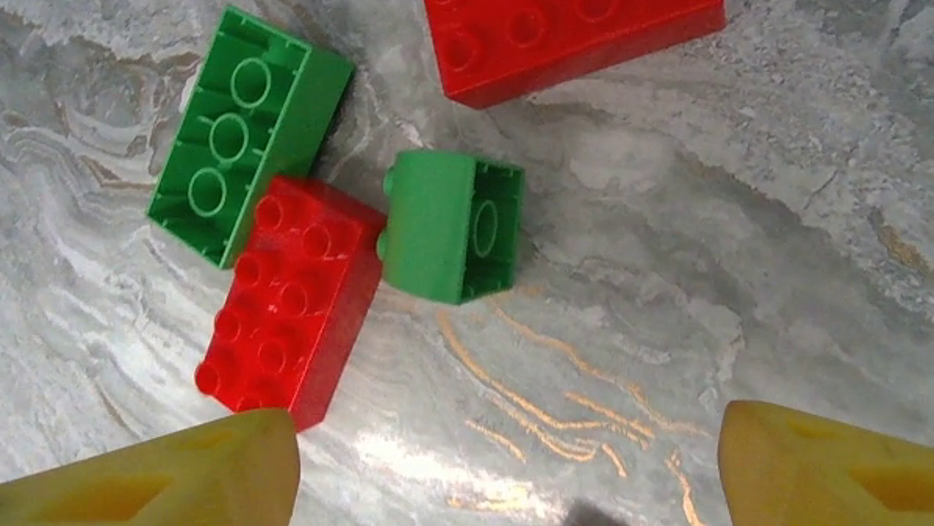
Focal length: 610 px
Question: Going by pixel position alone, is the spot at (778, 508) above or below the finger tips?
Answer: Below

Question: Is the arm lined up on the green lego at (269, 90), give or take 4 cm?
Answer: No

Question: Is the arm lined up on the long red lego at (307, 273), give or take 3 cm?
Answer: No

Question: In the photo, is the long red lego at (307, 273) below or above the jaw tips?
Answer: Above

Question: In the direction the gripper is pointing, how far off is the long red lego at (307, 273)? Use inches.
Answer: 2.5 in

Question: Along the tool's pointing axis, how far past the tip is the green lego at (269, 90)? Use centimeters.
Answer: 8.6 cm

